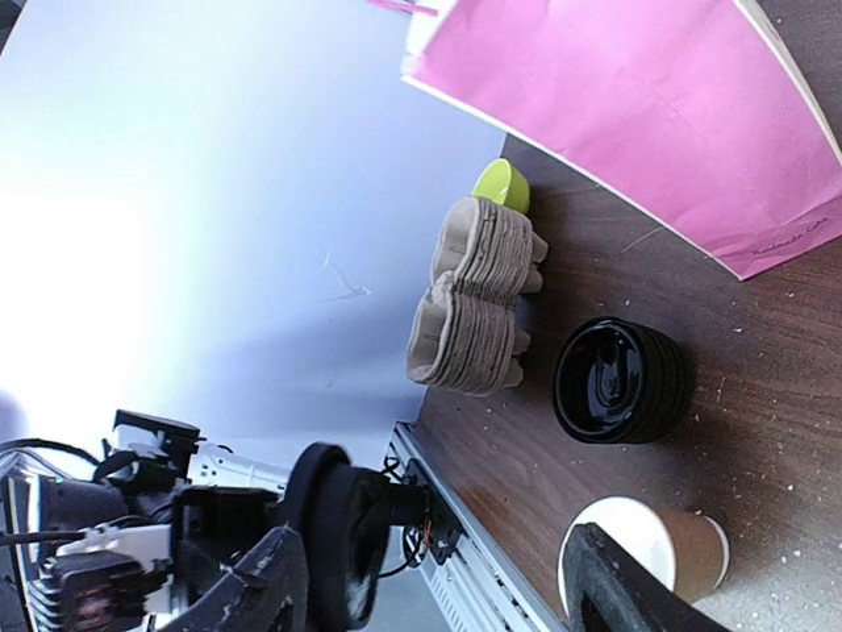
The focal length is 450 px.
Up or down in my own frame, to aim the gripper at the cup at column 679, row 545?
The gripper should go down.
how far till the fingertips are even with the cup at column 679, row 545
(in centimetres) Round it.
6 cm ahead.
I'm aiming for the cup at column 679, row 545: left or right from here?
I'd say right.
